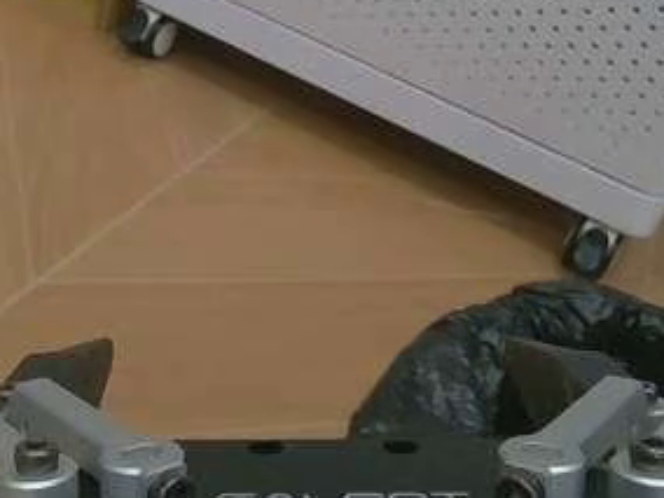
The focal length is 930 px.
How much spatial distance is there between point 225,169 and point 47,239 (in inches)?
7.65

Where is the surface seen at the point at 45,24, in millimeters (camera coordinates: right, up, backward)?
(-300, 234, -929)

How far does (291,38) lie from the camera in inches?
33.71

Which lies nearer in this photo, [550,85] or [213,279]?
[213,279]

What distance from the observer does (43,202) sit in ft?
2.34

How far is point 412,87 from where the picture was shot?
0.83 meters

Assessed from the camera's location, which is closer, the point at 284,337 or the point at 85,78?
the point at 284,337

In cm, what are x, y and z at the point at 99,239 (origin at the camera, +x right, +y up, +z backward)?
(-17.8, 0.7, -69.8)

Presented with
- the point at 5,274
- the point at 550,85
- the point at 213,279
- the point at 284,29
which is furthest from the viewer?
the point at 284,29

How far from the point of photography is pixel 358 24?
2.700 feet

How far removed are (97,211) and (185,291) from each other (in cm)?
10.7

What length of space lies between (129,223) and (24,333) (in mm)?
147

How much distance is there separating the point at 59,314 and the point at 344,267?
0.787 ft

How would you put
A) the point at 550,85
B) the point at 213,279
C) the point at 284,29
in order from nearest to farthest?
1. the point at 213,279
2. the point at 550,85
3. the point at 284,29

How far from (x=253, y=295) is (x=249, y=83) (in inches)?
12.88

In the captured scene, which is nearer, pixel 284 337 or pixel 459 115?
pixel 284 337

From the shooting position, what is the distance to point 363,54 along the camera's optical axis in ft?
2.74

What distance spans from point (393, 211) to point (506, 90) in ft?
0.49

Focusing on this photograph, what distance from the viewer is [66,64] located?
0.88 m

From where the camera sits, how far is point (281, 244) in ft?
2.50

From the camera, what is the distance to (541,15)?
0.75m

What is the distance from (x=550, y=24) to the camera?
29.70 inches

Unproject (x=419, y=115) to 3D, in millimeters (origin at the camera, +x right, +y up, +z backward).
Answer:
(79, 122, -841)
